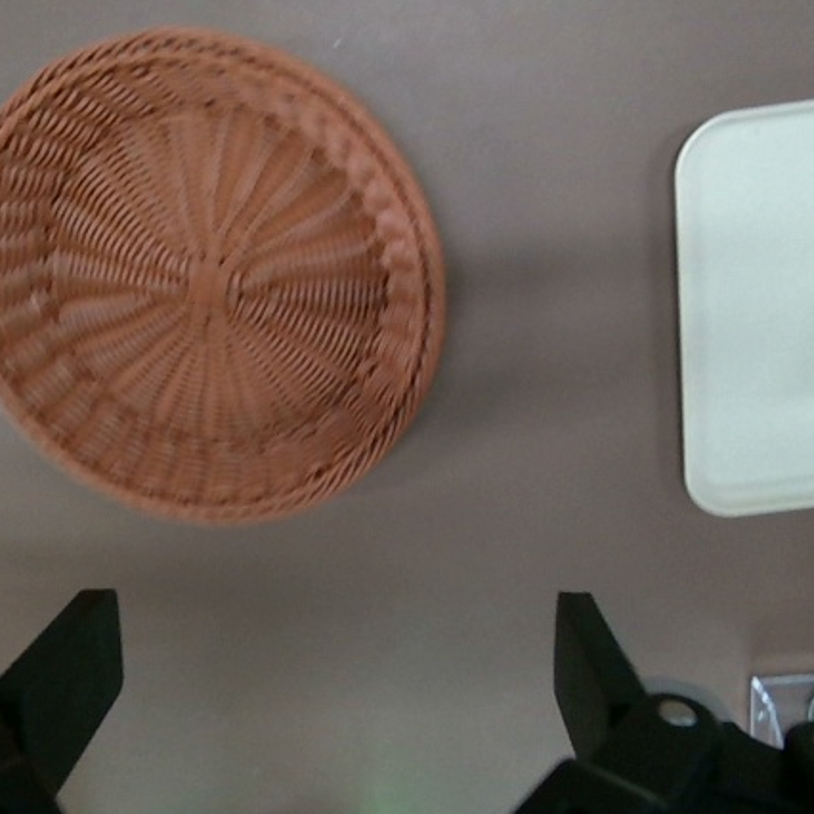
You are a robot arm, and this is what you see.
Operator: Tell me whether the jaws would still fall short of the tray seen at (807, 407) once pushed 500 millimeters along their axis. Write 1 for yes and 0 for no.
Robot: 0
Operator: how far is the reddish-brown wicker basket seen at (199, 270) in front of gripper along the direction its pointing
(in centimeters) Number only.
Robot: 32.5
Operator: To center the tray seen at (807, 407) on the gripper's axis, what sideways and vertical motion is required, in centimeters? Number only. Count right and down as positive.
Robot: (28.8, 3.1)
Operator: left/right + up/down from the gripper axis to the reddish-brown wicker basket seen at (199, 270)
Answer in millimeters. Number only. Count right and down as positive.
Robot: (-113, -60)
